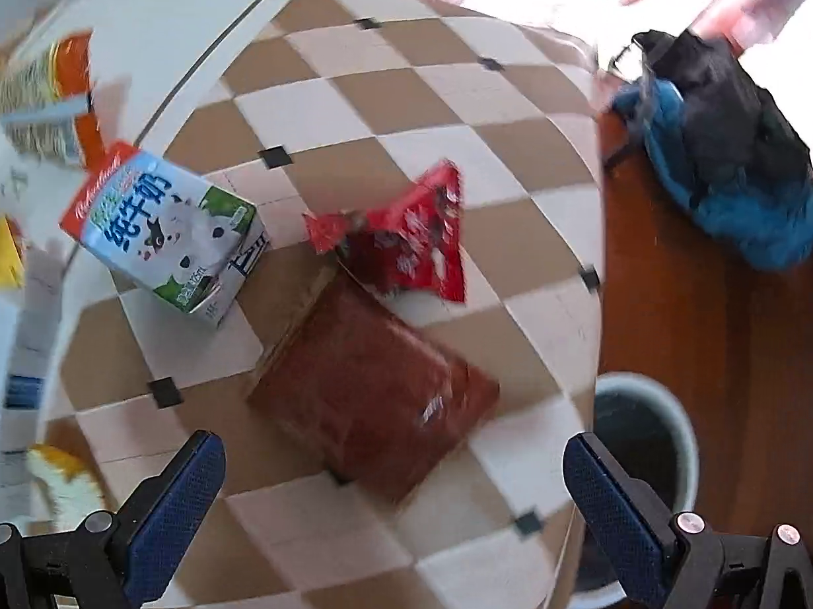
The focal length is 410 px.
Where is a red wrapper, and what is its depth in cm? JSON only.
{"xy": [410, 239], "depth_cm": 14.3}
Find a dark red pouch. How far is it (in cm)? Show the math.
Pixel: (376, 392)
Edges: (289, 329), (448, 452)
Size in the image = √((448 - 289)² + (452 - 329)²) = 201 px
True size ≈ 7.8 cm
Depth = focal length × true size / size in the image = 410 × 7.8 / 201 = 15.9 cm
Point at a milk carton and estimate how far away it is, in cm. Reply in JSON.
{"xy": [165, 225], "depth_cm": 13.7}
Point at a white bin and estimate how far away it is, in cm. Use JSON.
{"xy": [646, 450], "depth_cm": 41.1}
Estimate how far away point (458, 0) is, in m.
0.66
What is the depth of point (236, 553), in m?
0.14
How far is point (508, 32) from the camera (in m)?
0.22
